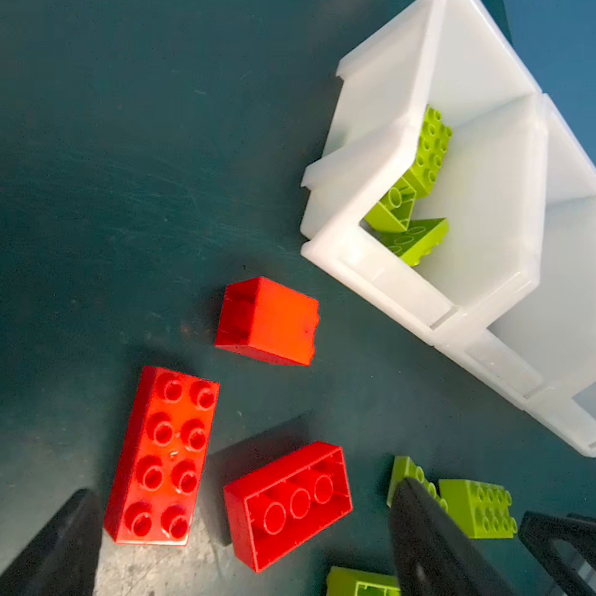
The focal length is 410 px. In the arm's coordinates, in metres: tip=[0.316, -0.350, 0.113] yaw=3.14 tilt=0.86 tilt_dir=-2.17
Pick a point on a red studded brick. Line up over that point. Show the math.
Red studded brick: pixel (162, 456)
Where the gripper would land: (109, 433)
Error right in the image ≈ 0.017 m
Error up in the image ≈ -0.007 m
Image right, in the arm's axes = (cos(yaw), sin(yaw)) = (cos(3.14), sin(3.14)) = (-1.000, 0.002)
Image up, in the arm's axes = (-sin(yaw), cos(yaw)) = (-0.002, -1.000)
Move = error right · image right + error up · image up = 0.017 · (-1.000, 0.002) + (-0.007) · (-0.002, -1.000) = (-0.017, 0.007) m
Goal = tip + move = (0.316, -0.350) + (-0.017, 0.007) = (0.299, -0.343) m
Length of the move = √((-0.017)² + 0.007²) = 0.018 m
Lined up already (within 0.02 m)? 0.018 < 0.02, so yes
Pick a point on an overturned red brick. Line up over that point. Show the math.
Overturned red brick: pixel (288, 503)
Where the gripper would land: (109, 433)
Error right in the image ≈ 0.082 m
Error up in the image ≈ -0.034 m
Image right, in the arm's axes = (cos(yaw), sin(yaw)) = (cos(3.14), sin(3.14)) = (-1.000, 0.002)
Image up, in the arm's axes = (-sin(yaw), cos(yaw)) = (-0.002, -1.000)
Move = error right · image right + error up · image up = 0.082 · (-1.000, 0.002) + (-0.034) · (-0.002, -1.000) = (-0.082, 0.034) m
Goal = tip + move = (0.316, -0.350) + (-0.082, 0.034) = (0.234, -0.316) m
Length of the move = √((-0.082)² + 0.034²) = 0.089 m
Lined up already (within 0.02 m)? 0.089 ≥ 0.02, so no
